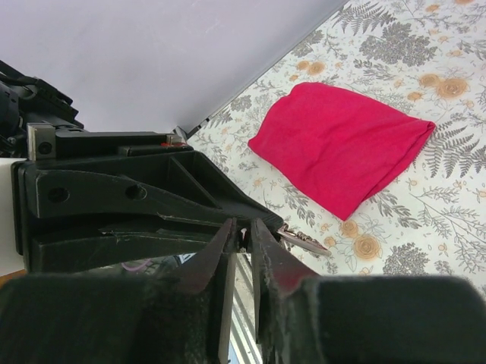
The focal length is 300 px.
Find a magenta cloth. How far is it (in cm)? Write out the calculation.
Pixel: (339, 143)
Edges: (301, 191), (367, 97)
Apparent size = √((367 − 301)² + (191 − 97)²) = 115 px
Actual size ≈ 21.9 cm
Distance from the camera = focal length × actual size / apparent size = 300 × 21.9 / 115 = 57.1 cm
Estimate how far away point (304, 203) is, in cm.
54.6
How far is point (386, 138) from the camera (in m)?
0.502
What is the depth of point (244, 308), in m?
0.516
